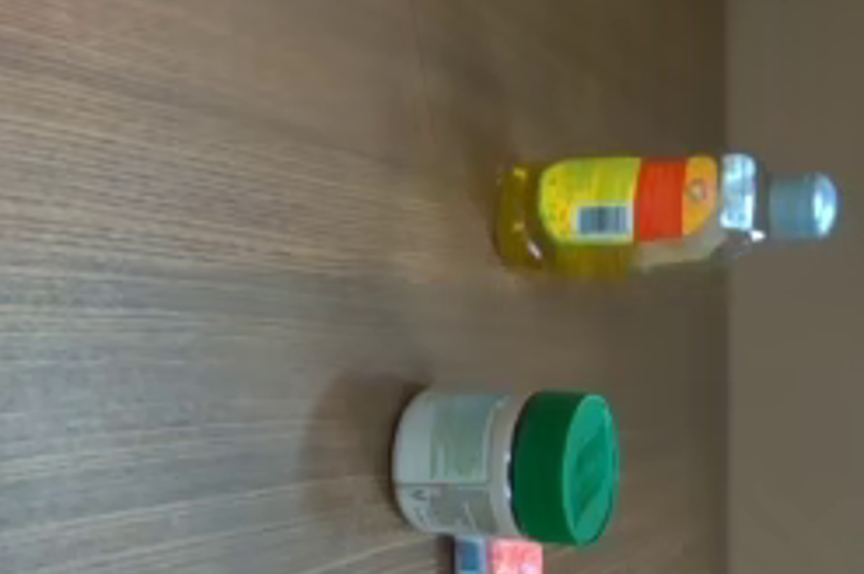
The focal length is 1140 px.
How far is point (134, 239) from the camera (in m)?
0.36
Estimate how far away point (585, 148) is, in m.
0.70
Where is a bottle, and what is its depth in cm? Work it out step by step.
Location: (599, 218)
Edge pixels: (497, 219), (833, 211)
Size in the image = sqrt((833 - 497)**2 + (219 - 211)**2) = 336 px
True size ~ 16.3 cm
Distance from the camera = focal length * true size / size in the image = 1140 * 16.3 / 336 = 55.3 cm
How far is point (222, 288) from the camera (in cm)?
40.1
